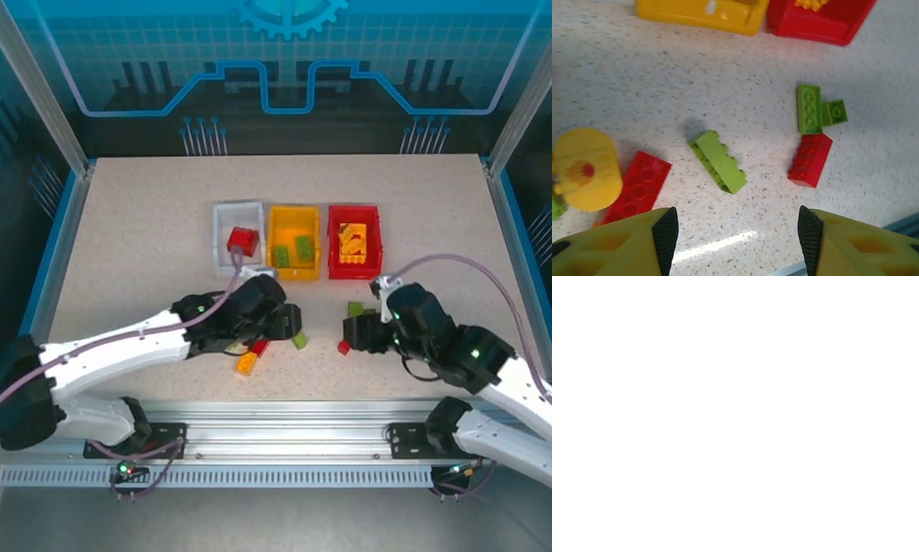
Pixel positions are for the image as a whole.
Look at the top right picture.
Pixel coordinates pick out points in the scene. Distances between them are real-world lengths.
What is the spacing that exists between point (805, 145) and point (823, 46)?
155 millimetres

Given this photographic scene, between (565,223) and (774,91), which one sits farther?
(774,91)

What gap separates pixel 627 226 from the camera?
7.1 cm

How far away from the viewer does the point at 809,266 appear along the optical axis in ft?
0.276

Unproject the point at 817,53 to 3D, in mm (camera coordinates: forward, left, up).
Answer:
(316, -116, 119)

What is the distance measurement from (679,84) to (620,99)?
2.30 inches

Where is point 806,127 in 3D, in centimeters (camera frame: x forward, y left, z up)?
(28.6, -9.2, 1.3)

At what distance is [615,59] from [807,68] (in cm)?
23.4

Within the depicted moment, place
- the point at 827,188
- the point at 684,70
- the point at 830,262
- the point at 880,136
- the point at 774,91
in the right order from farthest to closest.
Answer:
1. the point at 880,136
2. the point at 827,188
3. the point at 774,91
4. the point at 684,70
5. the point at 830,262

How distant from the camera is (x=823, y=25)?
26.5 centimetres

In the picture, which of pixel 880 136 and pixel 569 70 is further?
pixel 880 136

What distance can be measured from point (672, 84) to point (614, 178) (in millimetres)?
106

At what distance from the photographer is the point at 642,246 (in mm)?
63

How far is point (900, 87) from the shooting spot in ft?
1.293

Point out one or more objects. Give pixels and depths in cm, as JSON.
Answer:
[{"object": "green brick", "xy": [719, 161], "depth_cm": 20.9}]

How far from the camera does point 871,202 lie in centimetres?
33.9

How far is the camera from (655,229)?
0.239 feet

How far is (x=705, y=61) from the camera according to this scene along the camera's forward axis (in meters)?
0.244
